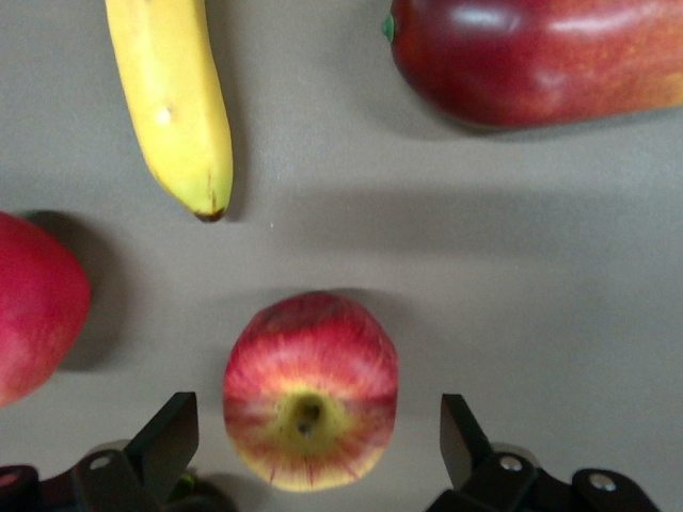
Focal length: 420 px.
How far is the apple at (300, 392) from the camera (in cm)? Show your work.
Physical size ≈ 6.1 cm
Opposite edges: (223, 392), (397, 392)
Size in pixels = 397 − 223 = 174 px
Depth = focal length × physical size / size in pixels = 420 × 6.1 / 174 = 14.7 cm
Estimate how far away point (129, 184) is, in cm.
18.9
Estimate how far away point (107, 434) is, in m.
0.211
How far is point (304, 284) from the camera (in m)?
0.196
